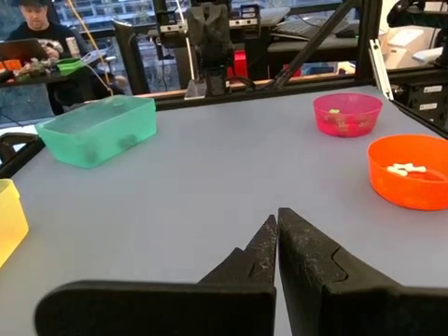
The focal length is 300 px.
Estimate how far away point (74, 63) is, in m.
2.058
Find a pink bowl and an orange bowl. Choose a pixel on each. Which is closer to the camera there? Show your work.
Pink bowl: at (351, 124), depth ≈ 49.9 cm
Orange bowl: at (429, 190), depth ≈ 31.8 cm
Depths: 31.8 < 49.9
Closer: orange bowl
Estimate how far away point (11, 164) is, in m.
0.518
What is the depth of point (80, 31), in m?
2.554
